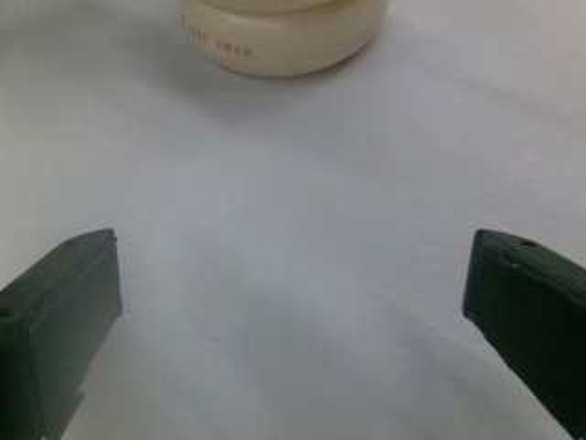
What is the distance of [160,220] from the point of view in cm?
14.8

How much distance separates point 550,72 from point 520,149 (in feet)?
0.17

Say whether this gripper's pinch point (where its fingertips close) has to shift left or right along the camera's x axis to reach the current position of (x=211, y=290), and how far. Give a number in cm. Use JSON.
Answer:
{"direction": "left", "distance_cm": 2.6}

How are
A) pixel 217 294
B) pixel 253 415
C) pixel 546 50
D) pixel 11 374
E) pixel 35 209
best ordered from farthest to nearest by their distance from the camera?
pixel 546 50 → pixel 35 209 → pixel 217 294 → pixel 253 415 → pixel 11 374

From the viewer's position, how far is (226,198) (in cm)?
15.3

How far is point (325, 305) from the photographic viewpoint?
129mm

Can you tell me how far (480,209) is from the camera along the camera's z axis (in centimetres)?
14.7

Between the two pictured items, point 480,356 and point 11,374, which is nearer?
point 11,374

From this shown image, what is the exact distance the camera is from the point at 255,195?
15.4cm

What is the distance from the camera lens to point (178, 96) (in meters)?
0.19

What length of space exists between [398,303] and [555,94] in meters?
0.12

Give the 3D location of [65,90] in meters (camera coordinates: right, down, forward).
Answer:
(-0.117, -0.066, 0.193)

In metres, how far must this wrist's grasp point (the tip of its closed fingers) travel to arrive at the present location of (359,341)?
0.04

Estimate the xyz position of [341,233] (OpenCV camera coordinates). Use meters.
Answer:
(0.017, 0.005, 0.143)

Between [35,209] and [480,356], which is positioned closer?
[480,356]

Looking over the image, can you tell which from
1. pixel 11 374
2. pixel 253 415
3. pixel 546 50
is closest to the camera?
pixel 11 374

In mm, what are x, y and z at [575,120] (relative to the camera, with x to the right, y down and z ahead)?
(112, -40, 169)

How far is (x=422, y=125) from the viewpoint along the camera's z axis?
0.17 m

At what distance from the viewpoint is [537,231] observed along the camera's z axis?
0.14 m

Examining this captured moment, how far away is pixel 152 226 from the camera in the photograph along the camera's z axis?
0.481ft

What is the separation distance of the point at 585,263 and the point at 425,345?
6.0 cm

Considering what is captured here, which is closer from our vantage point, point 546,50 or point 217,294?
point 217,294

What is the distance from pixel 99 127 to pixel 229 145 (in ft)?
0.21

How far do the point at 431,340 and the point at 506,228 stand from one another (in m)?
0.05

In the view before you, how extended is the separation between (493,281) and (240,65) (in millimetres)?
143

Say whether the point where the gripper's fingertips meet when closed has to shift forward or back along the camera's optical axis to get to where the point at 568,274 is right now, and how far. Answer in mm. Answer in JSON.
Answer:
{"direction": "back", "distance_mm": 47}

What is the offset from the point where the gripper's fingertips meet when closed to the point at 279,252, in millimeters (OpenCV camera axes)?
(-3, 5, 27)
